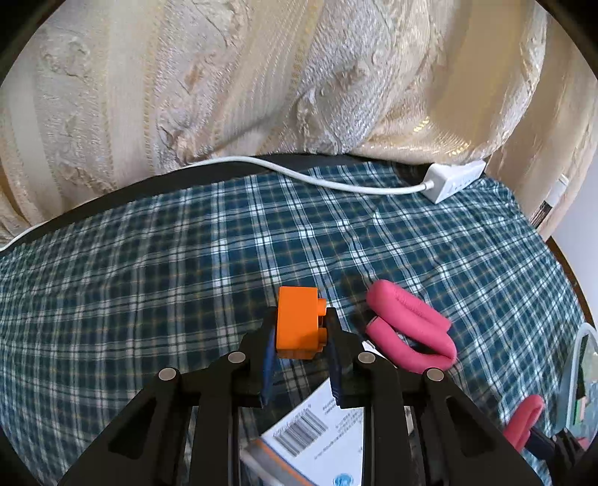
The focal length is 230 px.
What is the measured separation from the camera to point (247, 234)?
7.86 inches

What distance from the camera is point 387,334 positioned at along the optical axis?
0.445ft

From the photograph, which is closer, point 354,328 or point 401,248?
point 354,328

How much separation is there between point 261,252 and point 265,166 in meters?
0.125

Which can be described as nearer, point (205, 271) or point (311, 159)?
point (205, 271)

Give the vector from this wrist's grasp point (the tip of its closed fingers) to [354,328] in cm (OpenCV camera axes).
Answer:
(3.9, 1.8, 2.2)

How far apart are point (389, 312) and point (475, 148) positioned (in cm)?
23.6

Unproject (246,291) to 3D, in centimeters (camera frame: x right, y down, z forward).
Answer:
(-3.9, 2.8, 16.6)

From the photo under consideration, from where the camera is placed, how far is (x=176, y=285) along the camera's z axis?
0.535ft

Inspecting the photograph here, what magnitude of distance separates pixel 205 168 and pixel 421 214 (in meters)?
0.267

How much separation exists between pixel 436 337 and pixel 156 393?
160 mm

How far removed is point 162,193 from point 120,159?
0.082 m

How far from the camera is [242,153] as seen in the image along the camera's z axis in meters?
0.268

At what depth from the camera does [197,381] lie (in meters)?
0.067

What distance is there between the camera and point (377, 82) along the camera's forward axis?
0.161m

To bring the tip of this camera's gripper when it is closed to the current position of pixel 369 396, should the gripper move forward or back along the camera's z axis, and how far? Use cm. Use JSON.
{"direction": "back", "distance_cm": 6.9}

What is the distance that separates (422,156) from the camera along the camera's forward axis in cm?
24.0

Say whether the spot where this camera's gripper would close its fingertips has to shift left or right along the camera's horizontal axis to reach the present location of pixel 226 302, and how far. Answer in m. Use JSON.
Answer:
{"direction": "left", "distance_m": 0.053}

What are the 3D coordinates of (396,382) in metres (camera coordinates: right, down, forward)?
(0.032, 0.042, 0.062)

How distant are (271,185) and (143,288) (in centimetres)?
16.9

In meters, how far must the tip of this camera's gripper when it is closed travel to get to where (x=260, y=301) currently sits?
0.042

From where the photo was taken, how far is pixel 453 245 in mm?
207

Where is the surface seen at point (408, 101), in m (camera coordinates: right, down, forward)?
(0.153, -0.213, 0.245)

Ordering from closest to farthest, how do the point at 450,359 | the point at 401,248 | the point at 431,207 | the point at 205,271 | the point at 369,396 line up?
the point at 369,396 → the point at 450,359 → the point at 205,271 → the point at 401,248 → the point at 431,207

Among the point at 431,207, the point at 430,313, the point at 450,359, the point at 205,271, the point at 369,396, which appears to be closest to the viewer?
the point at 369,396

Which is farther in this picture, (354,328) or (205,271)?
(205,271)

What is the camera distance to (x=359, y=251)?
19.5 cm
